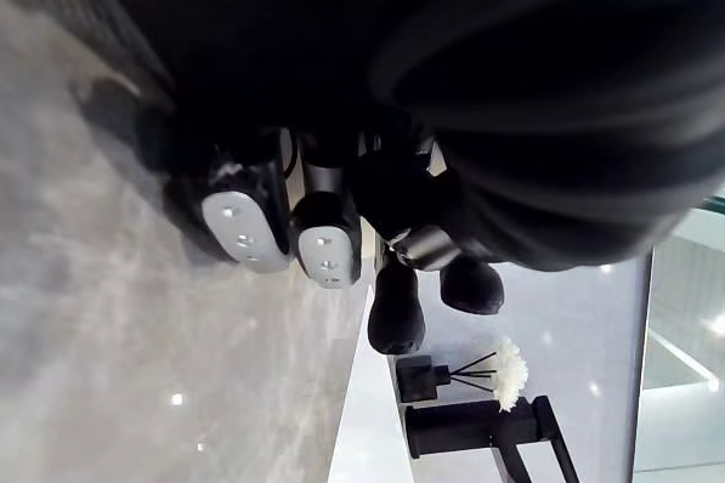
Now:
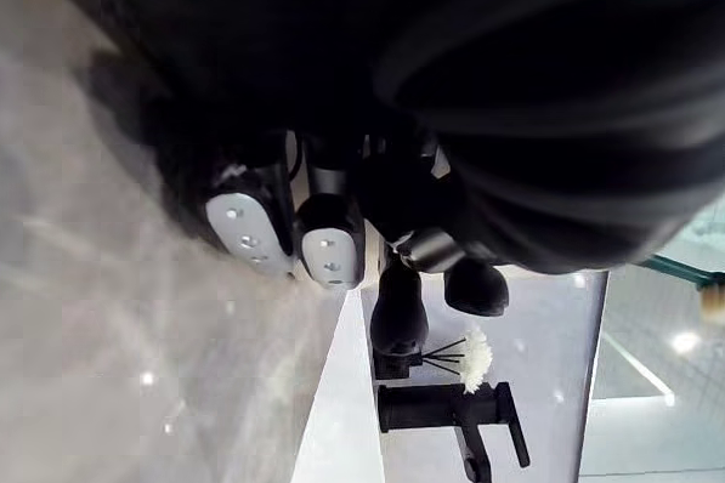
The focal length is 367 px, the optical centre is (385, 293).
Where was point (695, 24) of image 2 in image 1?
on the gripper
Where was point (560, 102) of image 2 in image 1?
on the gripper
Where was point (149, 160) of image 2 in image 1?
on the gripper
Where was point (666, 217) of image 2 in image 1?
on the gripper
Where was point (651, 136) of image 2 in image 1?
on the gripper
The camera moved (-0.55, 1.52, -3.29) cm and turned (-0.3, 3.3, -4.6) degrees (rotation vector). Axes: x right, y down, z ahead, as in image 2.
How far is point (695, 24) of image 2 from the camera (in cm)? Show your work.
In image 1: it moves with the camera, so can't triangulate
Estimated depth ~ 3.8 cm
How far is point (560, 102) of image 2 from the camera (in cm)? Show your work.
In image 1: it moves with the camera, so can't triangulate
Estimated depth ~ 4.7 cm
